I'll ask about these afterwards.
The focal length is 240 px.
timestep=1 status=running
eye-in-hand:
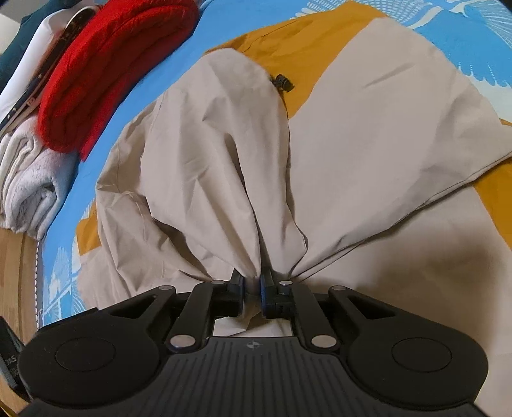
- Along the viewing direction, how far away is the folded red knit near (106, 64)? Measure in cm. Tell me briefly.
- Around 41.6 cm.
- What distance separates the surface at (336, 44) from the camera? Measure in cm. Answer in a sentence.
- It's about 18.9 cm away.
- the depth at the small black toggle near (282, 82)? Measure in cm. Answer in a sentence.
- The small black toggle near (282, 82) sits about 19.4 cm away.
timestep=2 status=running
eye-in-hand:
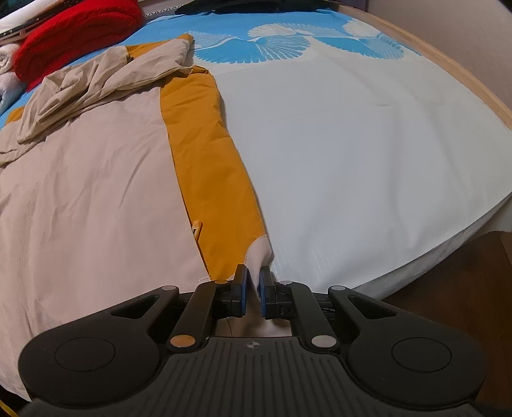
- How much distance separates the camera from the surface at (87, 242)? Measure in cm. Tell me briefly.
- Close to 18.6 cm.
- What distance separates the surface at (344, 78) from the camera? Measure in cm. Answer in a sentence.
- I'd say 32.6 cm.
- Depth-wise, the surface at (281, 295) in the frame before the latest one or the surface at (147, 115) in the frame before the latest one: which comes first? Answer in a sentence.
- The surface at (281, 295) in the frame before the latest one is closer to the camera.
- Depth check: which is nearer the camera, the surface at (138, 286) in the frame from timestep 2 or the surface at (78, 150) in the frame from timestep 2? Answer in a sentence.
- I'd say the surface at (138, 286) in the frame from timestep 2.
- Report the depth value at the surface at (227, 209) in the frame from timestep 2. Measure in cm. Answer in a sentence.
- It's about 18.8 cm away.
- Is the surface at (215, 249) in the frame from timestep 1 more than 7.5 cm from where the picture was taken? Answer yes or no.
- Yes.
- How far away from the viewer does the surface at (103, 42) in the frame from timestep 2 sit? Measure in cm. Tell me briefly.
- Close to 58.7 cm.
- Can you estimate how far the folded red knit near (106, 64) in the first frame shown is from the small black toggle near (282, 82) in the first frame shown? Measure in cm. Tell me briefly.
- 51.2 cm
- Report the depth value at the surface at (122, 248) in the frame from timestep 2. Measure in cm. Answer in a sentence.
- Its depth is about 18.1 cm.
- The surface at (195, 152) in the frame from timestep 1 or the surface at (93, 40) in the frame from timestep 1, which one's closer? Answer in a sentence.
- That would be the surface at (195, 152) in the frame from timestep 1.
